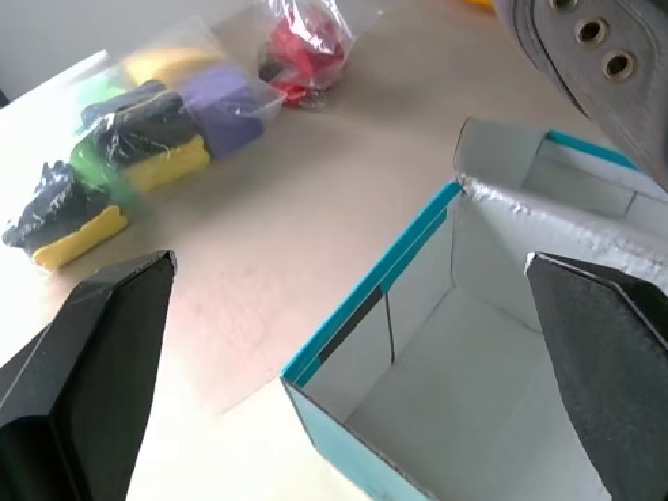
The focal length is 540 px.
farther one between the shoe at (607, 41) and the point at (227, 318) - the point at (227, 318)
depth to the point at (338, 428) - 8.1 inches
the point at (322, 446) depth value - 10.0 inches
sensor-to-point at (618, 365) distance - 3.1 inches
